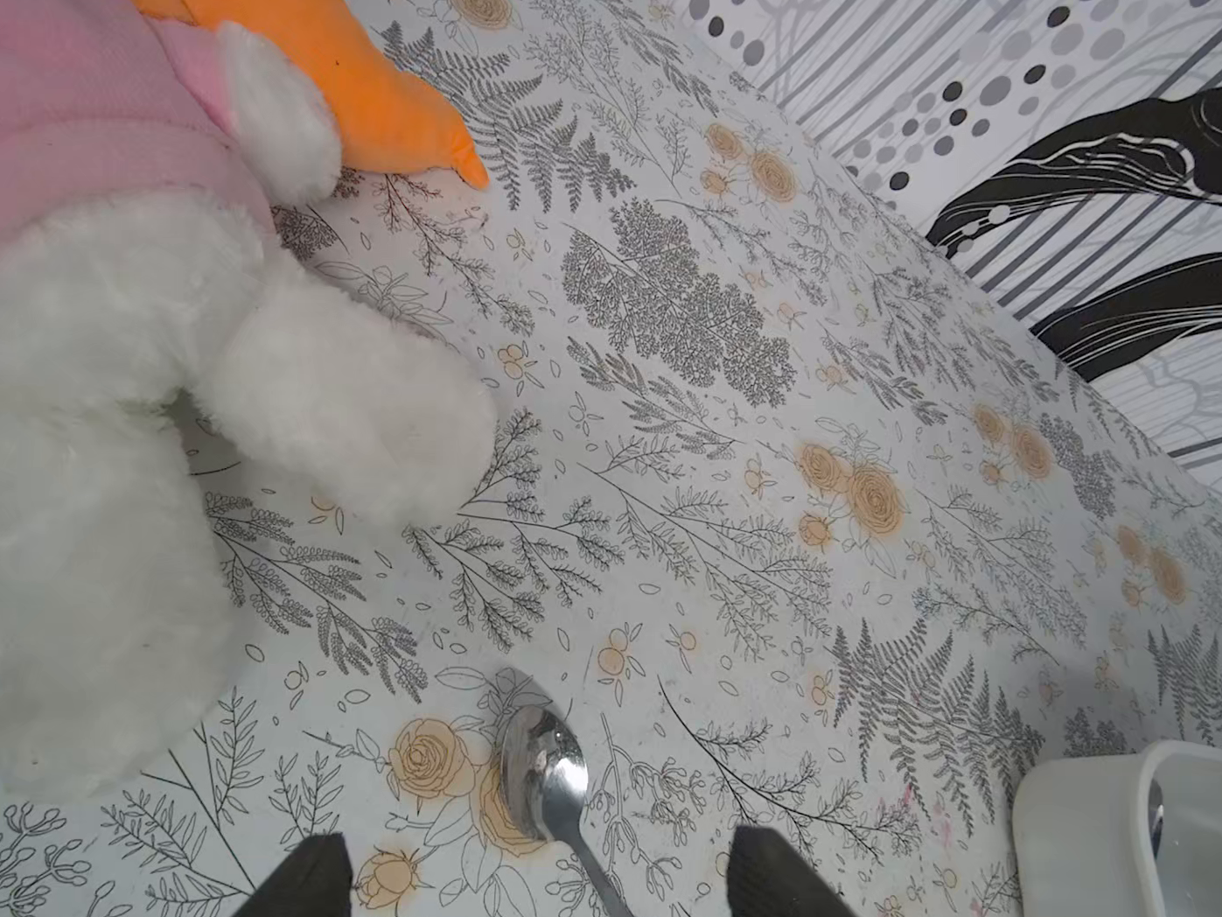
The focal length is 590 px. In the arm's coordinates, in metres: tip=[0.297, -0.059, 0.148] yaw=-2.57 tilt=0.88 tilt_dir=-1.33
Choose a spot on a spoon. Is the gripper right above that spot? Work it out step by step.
Spoon: at (541, 759)
Where the gripper would land: (395, 797)
Gap right in the picture ≈ 0.049 m
Gap up in the picture ≈ 0.012 m
Picture right, in the arm's axes = (cos(yaw), sin(yaw)) = (cos(-2.57), sin(-2.57)) = (-0.841, -0.541)
Picture up, in the arm's axes = (-sin(yaw), cos(yaw)) = (0.541, -0.841)
Move = gap right × picture right + gap up × picture up = 0.049 × (-0.841, -0.541) + 0.012 × (0.541, -0.841) = (-0.035, -0.037) m
Goal = tip + move = (0.297, -0.059) + (-0.035, -0.037) = (0.262, -0.096) m
Distance to move = √((-0.035)² + (-0.037)²) = 0.051 m
Lined up (within 0.02 m)? 0.051 ≥ 0.02, so no
